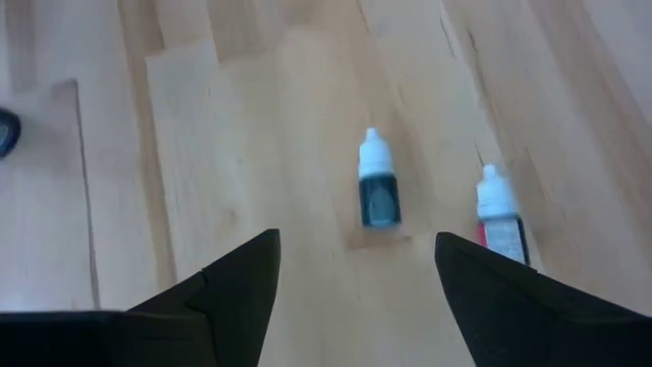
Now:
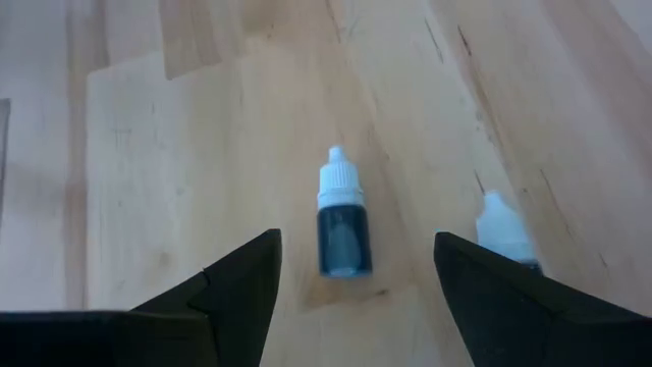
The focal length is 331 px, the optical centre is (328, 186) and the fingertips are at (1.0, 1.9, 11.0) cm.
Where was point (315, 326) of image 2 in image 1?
[355, 264]
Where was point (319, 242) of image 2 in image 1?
[361, 202]
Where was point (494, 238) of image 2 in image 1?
[489, 198]
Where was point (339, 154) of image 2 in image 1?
[374, 134]
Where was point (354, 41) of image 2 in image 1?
[381, 37]
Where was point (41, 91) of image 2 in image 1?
[102, 72]
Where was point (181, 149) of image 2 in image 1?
[237, 125]
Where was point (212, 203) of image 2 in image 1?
[268, 171]
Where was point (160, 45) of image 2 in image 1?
[209, 32]
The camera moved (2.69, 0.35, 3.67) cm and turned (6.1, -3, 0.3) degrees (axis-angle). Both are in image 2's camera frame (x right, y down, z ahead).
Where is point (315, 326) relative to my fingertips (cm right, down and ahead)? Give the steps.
Same point in image 1: (355, 264)
Lens distortion: small
Corrected for the turn = (355, 264) rotated by (-6.1, 3, -0.3) degrees = (374, 303)
Disparity in x = 374 - 315 = 59 px
Pixels from centre = 374 - 328 = 46 px
Depth = (focal length * move right - pixels from centre * move ahead) / disparity = (331 * 2.69 - 46 * 3.67) / 59 = (890.39 - 168.82) / 59 = 721.57 / 59 = 12.2 cm
Right of the camera = (x - centre x) * depth / focal length = (315 - 328) * 12.2 / 331 = -0.5 cm
Down from the camera = (y - centre y) * depth / focal length = (326 - 186) * 12.2 / 331 = 5.2 cm
From the fingertips = (right, down, depth) - fingertips = (-0.5, 5.2, 12.2) - (1.0, 1.9, 11.0) = (-1.5, 3.3, 1.2) cm
Would closing now pinch that exact spot? no
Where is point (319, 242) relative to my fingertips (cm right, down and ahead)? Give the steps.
Same point in image 1: (361, 202)
Lens distortion: small
Corrected for the turn = (361, 202) rotated by (-6.1, 3, -0.3) degrees = (379, 238)
Disparity in x = 379 - 319 = 60 px
Pixels from centre = 379 - 328 = 51 px
Depth = (focal length * move right - pixels from centre * move ahead) / disparity = (331 * 2.69 - 51 * 3.67) / 60 = (890.39 - 187.17) / 60 = 703.22 / 60 = 11.7 cm
Right of the camera = (x - centre x) * depth / focal length = (319 - 328) * 11.7 / 331 = -0.3 cm
Down from the camera = (y - centre y) * depth / focal length = (242 - 186) * 11.7 / 331 = 2.0 cm
From the fingertips = (right, down, depth) - fingertips = (-0.3, 2.0, 11.7) - (1.0, 1.9, 11.0) = (-1.3, 0.1, 0.7) cm
Would closing now pinch that exact spot? maybe
